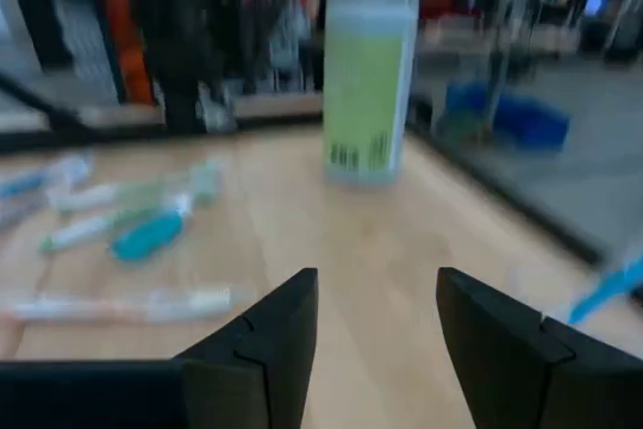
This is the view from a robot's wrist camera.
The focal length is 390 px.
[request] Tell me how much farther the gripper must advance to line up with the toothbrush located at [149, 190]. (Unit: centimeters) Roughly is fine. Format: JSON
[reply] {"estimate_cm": 36}
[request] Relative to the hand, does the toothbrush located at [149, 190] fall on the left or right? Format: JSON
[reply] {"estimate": "left"}
